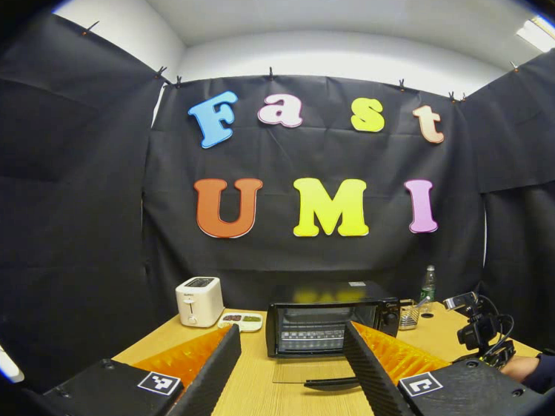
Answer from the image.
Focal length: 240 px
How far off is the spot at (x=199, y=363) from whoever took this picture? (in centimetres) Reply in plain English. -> In this image, the depth of the spot at (x=199, y=363) is roughly 9 centimetres.
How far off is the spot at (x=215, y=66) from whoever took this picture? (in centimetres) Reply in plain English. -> In this image, the depth of the spot at (x=215, y=66) is roughly 119 centimetres.
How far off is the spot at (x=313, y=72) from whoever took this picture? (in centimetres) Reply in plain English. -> In this image, the depth of the spot at (x=313, y=72) is roughly 117 centimetres.
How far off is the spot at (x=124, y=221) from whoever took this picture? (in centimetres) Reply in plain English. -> In this image, the depth of the spot at (x=124, y=221) is roughly 84 centimetres.
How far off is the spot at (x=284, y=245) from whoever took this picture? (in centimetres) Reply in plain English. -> In this image, the depth of the spot at (x=284, y=245) is roughly 96 centimetres.
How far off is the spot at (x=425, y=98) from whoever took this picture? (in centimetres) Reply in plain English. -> In this image, the depth of the spot at (x=425, y=98) is roughly 108 centimetres.
